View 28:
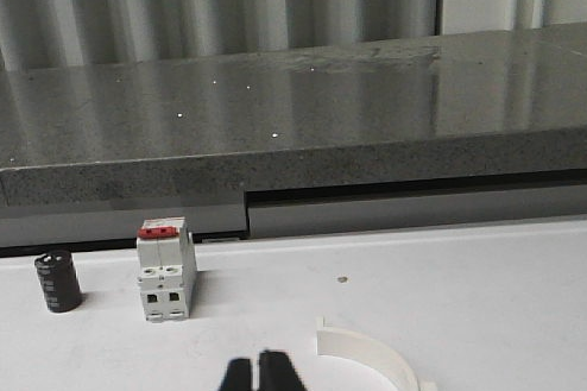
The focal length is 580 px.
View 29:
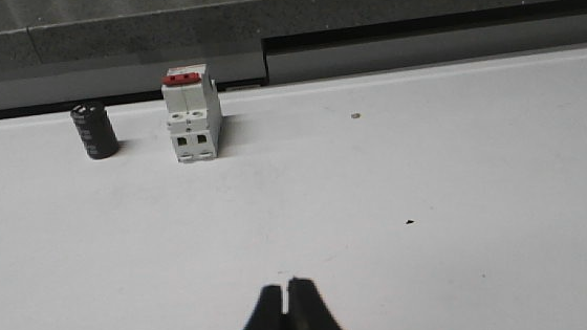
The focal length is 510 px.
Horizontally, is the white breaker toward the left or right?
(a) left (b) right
a
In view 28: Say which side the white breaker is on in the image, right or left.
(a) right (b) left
b
